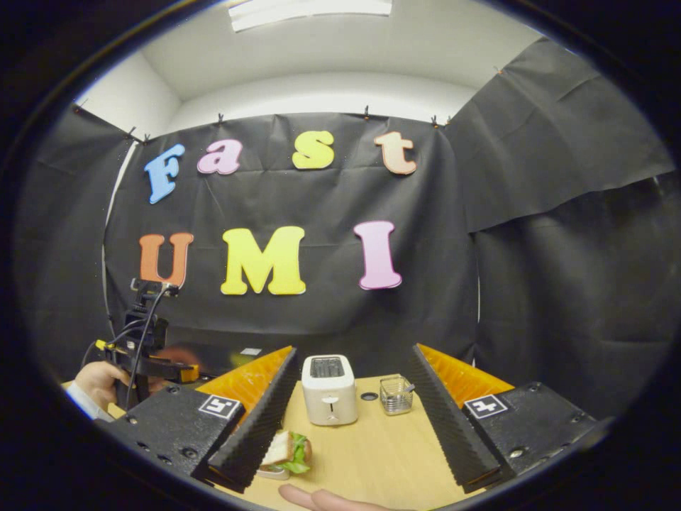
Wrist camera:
Is it the case that pixel <486, 288> lies farther from the camera than the white toaster at <330, 390>? True or false? Answer: True.
What's the z-distance of pixel <397, 251> from the camera in inches? Number only. Answer: 34.4
Is pixel <384, 130> less than 20 inches from the camera? True or false? Answer: False.
What's the range from the camera to pixel <472, 310> in inches? Number only. Answer: 32.9
